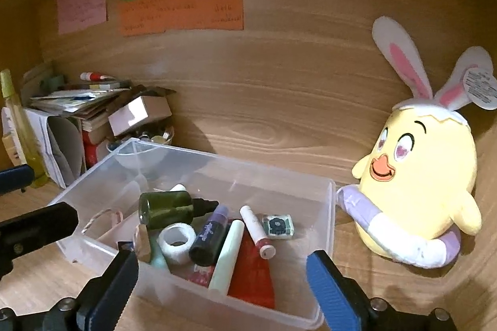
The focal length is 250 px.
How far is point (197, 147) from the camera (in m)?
0.408
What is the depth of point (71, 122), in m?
0.311
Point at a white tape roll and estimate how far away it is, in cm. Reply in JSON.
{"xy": [179, 234], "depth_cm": 24.8}
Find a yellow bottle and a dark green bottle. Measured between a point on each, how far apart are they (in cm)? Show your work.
Yellow bottle: at (22, 126), depth ≈ 29.5 cm
Dark green bottle: at (160, 208), depth ≈ 24.9 cm
Difference across the image ≈ 29.0 cm
Depth difference = 29.5 - 24.9 = 4.6 cm
Total distance = sqrt(difference across the image^2 + depth difference^2) = sqrt(29.0^2 + 4.6^2) = 29.4 cm
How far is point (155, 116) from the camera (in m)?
0.343
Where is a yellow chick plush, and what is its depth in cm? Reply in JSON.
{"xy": [416, 176], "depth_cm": 16.8}
